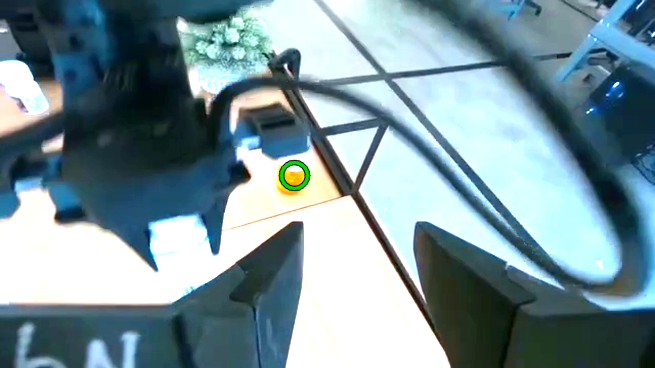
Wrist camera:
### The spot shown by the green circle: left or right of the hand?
Left

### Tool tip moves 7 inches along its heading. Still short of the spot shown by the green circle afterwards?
Yes

